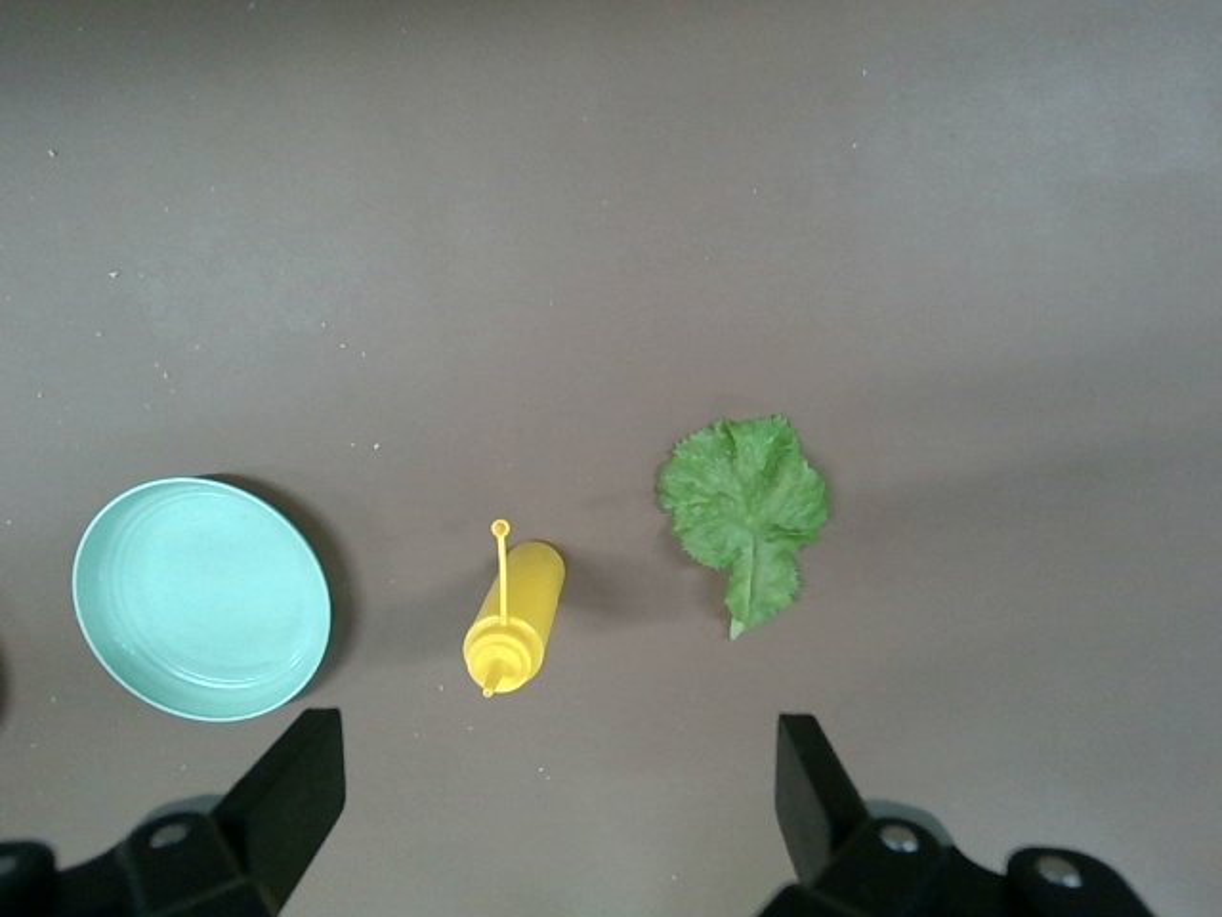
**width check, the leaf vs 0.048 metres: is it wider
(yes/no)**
Yes

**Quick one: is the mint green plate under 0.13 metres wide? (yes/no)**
No

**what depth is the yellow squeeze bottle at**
About 0.29 metres

